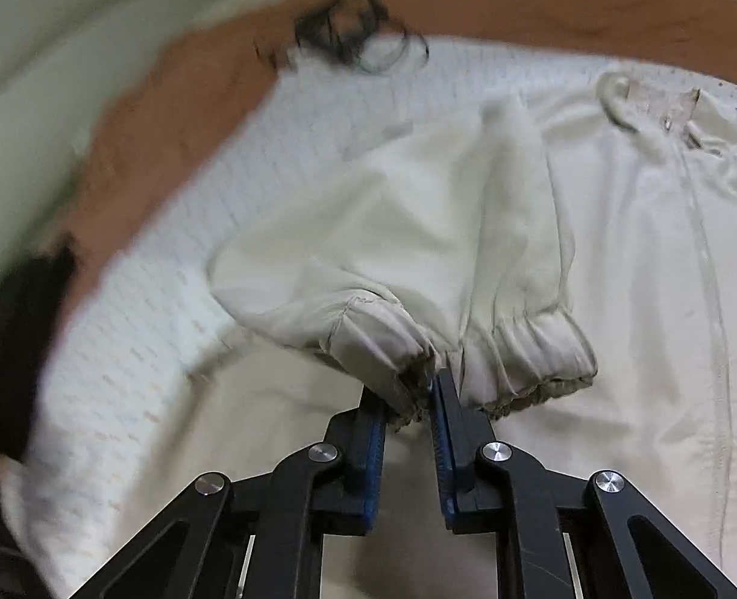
viewer distance to point (624, 452):
143 mm
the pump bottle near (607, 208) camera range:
Not visible
point (102, 144) minus the jacket near (671, 246) depth:
452 mm
point (153, 48) z-depth:
781 mm
